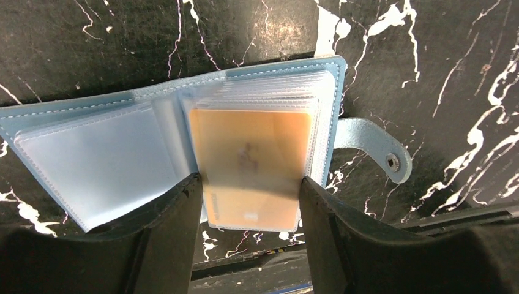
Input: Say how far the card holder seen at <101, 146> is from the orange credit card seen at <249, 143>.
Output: 7.0 centimetres
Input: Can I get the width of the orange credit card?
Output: 5.4 centimetres
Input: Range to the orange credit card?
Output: 12.5 centimetres
